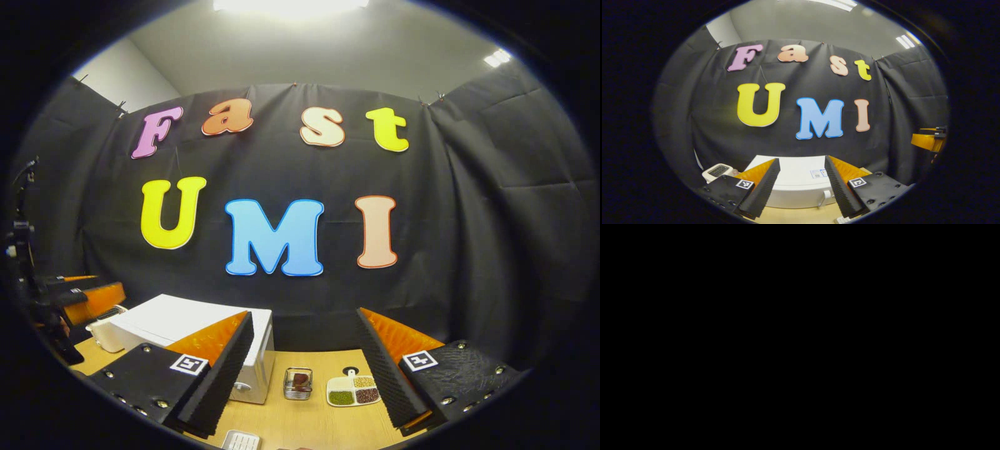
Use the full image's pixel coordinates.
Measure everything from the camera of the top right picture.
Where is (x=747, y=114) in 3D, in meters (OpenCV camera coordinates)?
(-0.349, -0.001, 0.590)

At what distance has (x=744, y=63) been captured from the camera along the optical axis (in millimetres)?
634

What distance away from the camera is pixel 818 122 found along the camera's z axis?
26.95 inches

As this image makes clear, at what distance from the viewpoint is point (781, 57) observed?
0.693m

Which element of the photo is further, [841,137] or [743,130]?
[841,137]

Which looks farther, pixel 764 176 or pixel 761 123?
pixel 761 123

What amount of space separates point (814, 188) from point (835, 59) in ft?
3.525

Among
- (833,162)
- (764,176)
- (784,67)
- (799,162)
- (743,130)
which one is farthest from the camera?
(784,67)

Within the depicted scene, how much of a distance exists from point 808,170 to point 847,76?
0.876m

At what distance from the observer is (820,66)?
2.420 ft

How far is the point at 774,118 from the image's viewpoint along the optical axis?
621mm

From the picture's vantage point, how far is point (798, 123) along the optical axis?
66.2 cm

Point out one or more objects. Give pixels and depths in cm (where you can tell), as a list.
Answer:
- white microwave oven [795,186]: 26.4 cm
- display [717,171]

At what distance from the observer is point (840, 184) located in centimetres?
6.5

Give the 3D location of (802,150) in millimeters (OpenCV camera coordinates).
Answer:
(10, 284, 656)

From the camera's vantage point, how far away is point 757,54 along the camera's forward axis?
66.2cm

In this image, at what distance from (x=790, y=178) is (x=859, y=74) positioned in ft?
3.593

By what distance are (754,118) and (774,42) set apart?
2.719 ft
